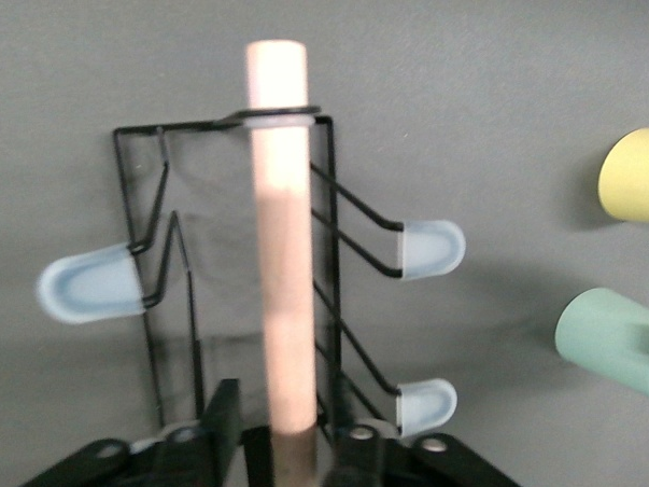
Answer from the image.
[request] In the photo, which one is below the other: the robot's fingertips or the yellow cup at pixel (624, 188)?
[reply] The robot's fingertips appear below the yellow cup at pixel (624, 188) in the photo.
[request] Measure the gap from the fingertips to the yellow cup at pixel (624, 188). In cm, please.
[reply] 33.6 cm from the fingertips.
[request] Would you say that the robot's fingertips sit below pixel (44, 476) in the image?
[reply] No.
